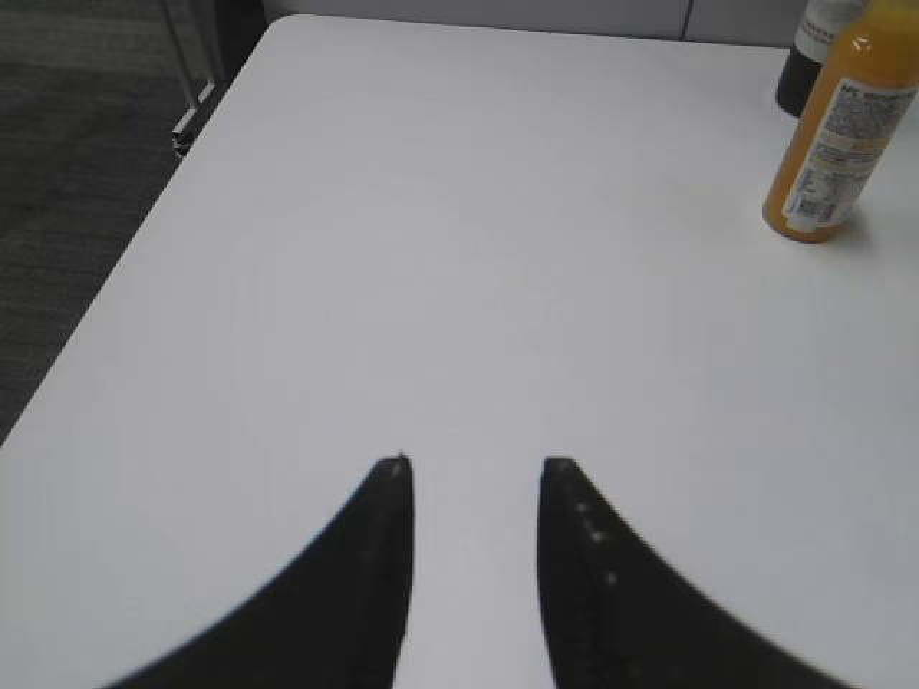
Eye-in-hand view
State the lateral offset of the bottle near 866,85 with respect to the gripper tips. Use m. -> right by 0.220 m
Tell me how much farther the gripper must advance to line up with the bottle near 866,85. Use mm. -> about 317 mm
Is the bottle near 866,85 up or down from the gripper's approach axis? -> up
